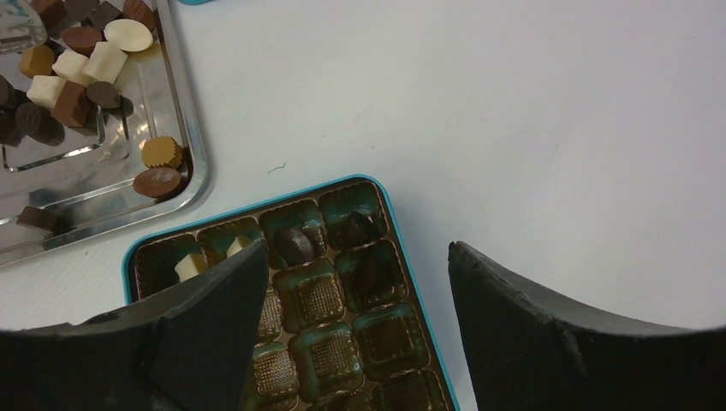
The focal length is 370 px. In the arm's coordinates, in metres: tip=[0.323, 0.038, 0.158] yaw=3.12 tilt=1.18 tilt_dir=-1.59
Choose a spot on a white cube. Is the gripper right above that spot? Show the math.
White cube: pixel (46, 86)
Going straight down, the gripper lands at: (358, 280)
Error right in the image ≈ -0.277 m
Error up in the image ≈ 0.167 m
Image right, in the arm's axes = (cos(yaw), sin(yaw)) = (cos(3.12), sin(3.12)) = (-1.000, 0.022)
Image up, in the arm's axes = (-sin(yaw), cos(yaw)) = (-0.022, -1.000)
Move = error right · image right + error up · image up = -0.277 · (-1.000, 0.022) + 0.167 · (-0.022, -1.000) = (0.273, -0.173) m
Target = tip + move = (0.323, 0.038) + (0.273, -0.173) = (0.596, -0.135) m
Length of the move = √(0.273² + (-0.173)²) = 0.323 m
Lined up (within 0.02 m)? 0.323 ≥ 0.02, so no
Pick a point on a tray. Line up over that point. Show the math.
Tray: pixel (68, 179)
Going straight down, the gripper lands at: (358, 280)
Error right in the image ≈ -0.252 m
Error up in the image ≈ 0.087 m
Image right, in the arm's axes = (cos(yaw), sin(yaw)) = (cos(3.12), sin(3.12)) = (-1.000, 0.022)
Image up, in the arm's axes = (-sin(yaw), cos(yaw)) = (-0.022, -1.000)
Move = error right · image right + error up · image up = -0.252 · (-1.000, 0.022) + 0.087 · (-0.022, -1.000) = (0.250, -0.093) m
Target = tip + move = (0.323, 0.038) + (0.250, -0.093) = (0.573, -0.055) m
Length of the move = √(0.250² + (-0.093)²) = 0.267 m
Already lined up (within 0.02 m)? 0.267 ≥ 0.02, so no
